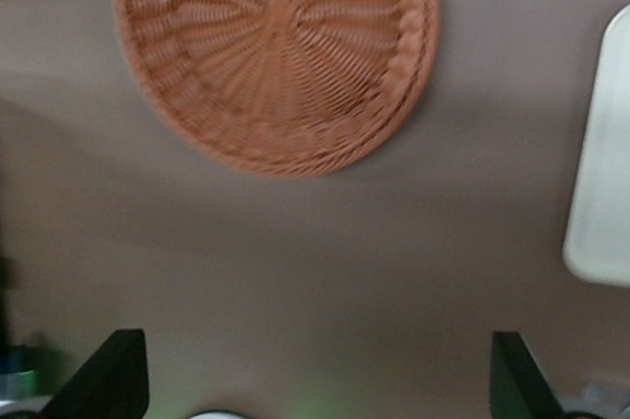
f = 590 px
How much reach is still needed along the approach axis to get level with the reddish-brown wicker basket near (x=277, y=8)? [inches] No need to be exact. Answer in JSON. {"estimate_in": 16}
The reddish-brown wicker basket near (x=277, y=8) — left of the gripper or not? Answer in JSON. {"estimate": true}
